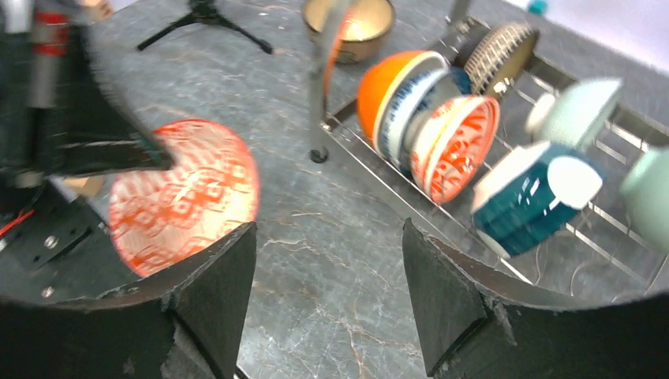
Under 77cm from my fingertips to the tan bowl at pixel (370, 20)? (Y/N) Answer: Y.
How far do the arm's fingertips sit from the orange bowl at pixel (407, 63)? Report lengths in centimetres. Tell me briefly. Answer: About 22cm.
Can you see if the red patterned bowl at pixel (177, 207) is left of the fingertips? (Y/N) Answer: Y.
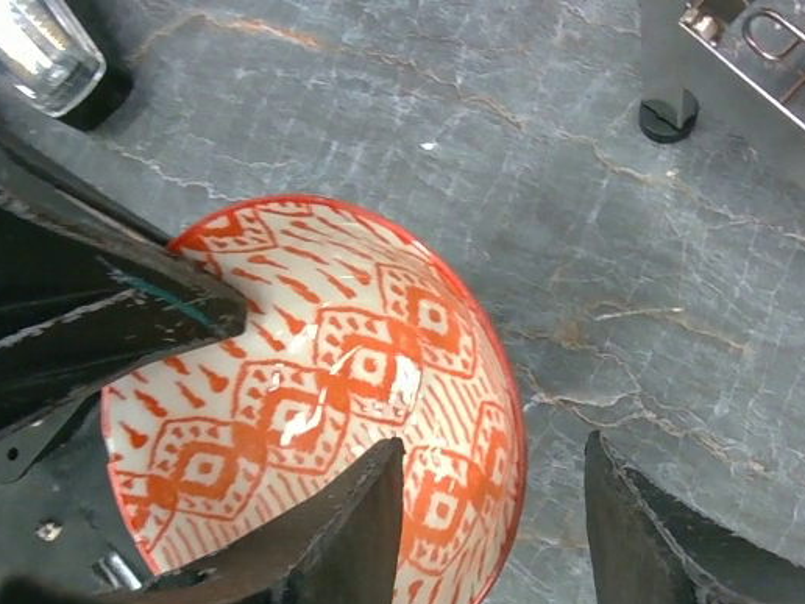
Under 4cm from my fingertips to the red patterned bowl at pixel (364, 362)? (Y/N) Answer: N.
